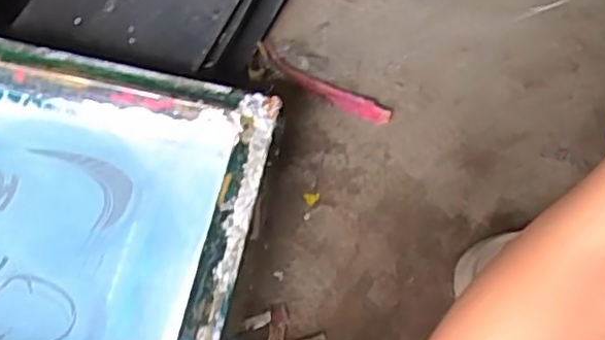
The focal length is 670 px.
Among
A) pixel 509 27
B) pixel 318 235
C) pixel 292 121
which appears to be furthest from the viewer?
pixel 509 27

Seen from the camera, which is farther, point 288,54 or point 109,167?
point 288,54

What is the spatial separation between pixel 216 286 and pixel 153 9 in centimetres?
34.3

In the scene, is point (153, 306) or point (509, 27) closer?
point (153, 306)

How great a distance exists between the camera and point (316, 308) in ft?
1.936

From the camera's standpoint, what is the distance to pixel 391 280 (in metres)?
0.611

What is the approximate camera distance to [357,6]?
819 millimetres

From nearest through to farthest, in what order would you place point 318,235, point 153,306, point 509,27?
point 153,306 < point 318,235 < point 509,27

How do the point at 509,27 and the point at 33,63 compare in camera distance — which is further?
the point at 509,27

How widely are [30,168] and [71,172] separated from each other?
3.7 centimetres

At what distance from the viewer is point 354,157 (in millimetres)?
685

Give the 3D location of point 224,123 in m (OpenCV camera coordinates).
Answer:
(-0.071, -0.041, 0.587)

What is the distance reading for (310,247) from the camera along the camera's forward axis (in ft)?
2.051

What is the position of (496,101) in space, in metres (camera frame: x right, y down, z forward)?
(0.204, -0.072, 0.763)

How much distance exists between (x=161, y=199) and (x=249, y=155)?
88mm

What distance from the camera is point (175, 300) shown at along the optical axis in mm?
505

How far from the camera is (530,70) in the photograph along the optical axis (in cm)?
80.0

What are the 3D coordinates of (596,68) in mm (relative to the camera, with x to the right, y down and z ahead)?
(321, -111, 809)

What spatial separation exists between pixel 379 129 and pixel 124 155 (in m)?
0.269

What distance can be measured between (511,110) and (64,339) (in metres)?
0.522

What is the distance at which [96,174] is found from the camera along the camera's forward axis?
56.7cm

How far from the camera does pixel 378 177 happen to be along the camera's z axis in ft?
2.208

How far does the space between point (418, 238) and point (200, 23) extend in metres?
0.308
